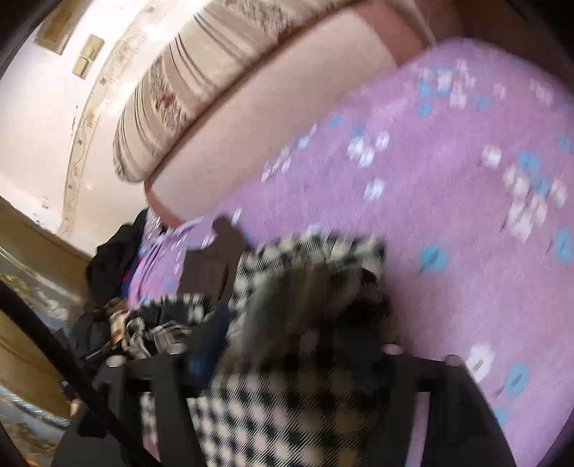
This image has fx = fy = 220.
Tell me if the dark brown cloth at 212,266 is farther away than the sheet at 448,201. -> Yes.
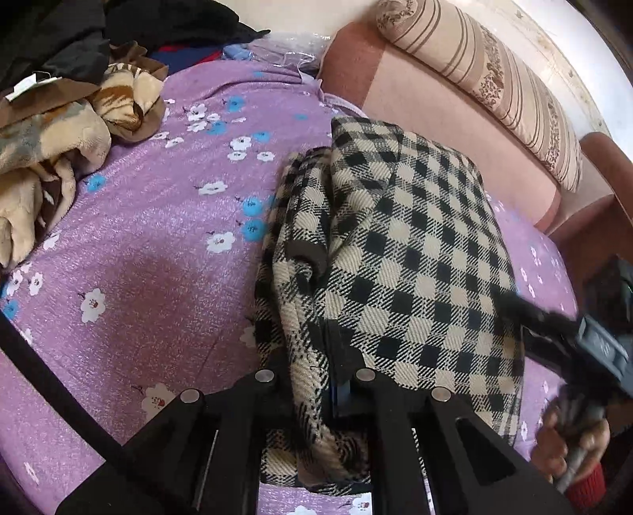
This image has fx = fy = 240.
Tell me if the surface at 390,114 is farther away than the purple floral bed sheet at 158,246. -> Yes.
